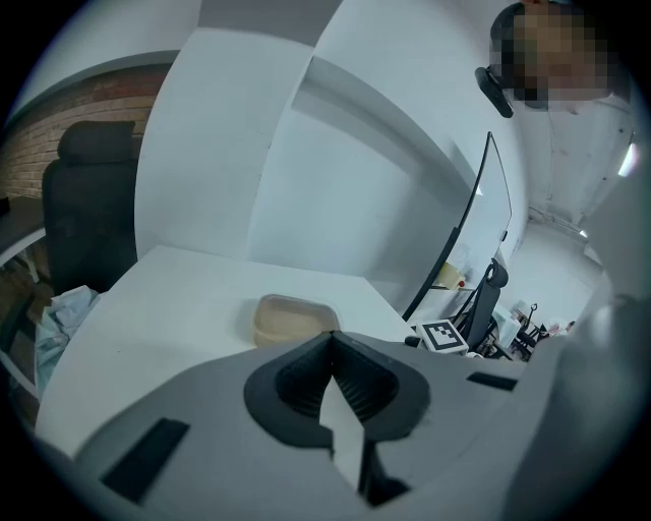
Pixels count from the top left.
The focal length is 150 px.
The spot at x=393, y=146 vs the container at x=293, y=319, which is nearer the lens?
The container at x=293, y=319 is nearer the lens.
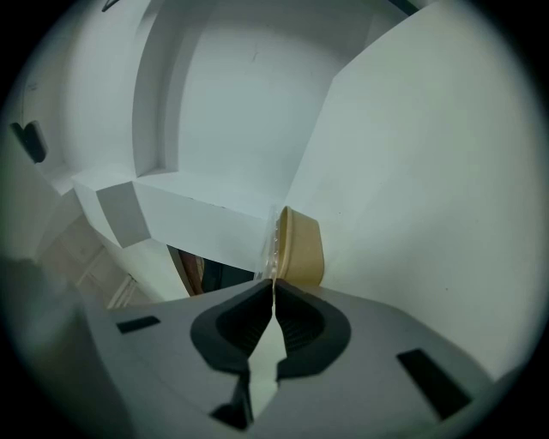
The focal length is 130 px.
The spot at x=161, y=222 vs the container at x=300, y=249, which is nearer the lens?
The container at x=300, y=249 is nearer the lens.
